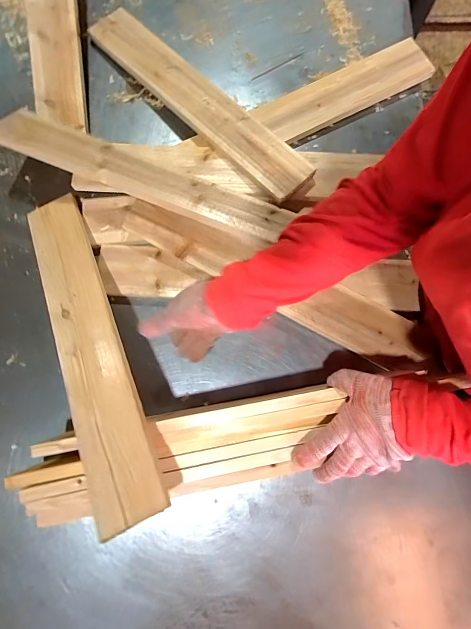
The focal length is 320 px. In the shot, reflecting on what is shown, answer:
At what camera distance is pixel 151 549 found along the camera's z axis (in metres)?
0.442

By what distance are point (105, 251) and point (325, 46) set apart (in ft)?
1.776

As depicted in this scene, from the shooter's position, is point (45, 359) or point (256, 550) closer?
point (256, 550)

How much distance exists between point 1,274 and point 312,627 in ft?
2.220

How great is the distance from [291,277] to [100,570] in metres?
0.463

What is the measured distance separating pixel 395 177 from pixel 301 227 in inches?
3.87

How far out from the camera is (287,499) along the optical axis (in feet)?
1.487

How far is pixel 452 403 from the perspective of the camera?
0.320 m

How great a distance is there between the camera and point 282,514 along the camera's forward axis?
449 mm

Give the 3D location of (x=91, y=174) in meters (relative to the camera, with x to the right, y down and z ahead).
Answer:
(-0.209, -0.203, 0.470)

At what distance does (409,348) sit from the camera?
0.472 meters

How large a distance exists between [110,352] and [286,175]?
1.178ft

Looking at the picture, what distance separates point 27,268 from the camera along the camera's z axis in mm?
517

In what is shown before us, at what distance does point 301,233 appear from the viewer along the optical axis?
13.60 inches

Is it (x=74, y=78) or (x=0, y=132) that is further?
(x=74, y=78)

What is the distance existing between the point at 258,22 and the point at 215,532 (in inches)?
34.02

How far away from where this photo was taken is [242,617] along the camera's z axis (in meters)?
0.425

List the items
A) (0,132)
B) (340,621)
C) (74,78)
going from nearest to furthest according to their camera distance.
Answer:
1. (340,621)
2. (0,132)
3. (74,78)

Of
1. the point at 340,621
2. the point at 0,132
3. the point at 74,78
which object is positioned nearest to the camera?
the point at 340,621

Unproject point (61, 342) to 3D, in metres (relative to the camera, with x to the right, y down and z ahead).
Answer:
(-0.227, 0.036, 0.421)

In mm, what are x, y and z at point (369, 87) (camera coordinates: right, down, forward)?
(230, -388, 555)

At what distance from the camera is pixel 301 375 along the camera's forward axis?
49.2 cm
